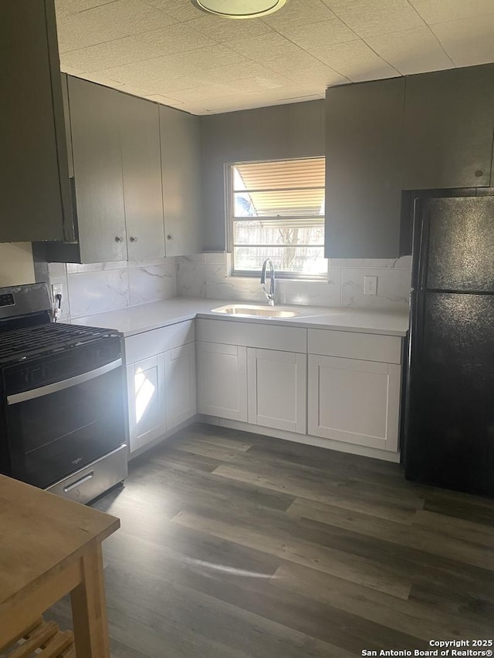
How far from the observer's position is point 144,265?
4039 mm

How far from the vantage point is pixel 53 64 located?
130 cm

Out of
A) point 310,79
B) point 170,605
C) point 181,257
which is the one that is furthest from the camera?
point 181,257

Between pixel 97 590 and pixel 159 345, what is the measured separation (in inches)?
86.6

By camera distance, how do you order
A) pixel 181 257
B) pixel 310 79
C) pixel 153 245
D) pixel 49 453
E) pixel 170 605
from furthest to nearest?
pixel 181 257, pixel 153 245, pixel 310 79, pixel 49 453, pixel 170 605

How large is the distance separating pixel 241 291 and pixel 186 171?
1020mm

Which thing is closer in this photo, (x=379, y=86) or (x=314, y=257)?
(x=379, y=86)

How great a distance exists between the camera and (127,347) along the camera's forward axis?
305 centimetres

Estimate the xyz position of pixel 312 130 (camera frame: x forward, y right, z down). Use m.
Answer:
(3.60, 0.45, -1.38)

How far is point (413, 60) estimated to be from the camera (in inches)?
105

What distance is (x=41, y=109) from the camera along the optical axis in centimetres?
128

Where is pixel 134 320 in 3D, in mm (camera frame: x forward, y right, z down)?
(3365, -733, -55)

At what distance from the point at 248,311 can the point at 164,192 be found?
3.52 ft

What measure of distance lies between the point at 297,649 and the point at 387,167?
259 cm

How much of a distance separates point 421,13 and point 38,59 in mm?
1548

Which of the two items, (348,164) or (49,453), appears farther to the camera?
(348,164)

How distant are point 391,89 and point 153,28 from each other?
153 cm

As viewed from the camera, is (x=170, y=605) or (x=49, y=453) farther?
(x=49, y=453)

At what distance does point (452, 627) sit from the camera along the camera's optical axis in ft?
6.29

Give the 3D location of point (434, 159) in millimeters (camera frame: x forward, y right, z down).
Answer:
(3008, 1092, -991)

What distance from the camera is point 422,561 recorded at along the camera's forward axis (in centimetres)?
230

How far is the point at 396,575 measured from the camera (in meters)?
2.21

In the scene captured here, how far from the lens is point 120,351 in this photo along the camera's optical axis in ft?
9.41
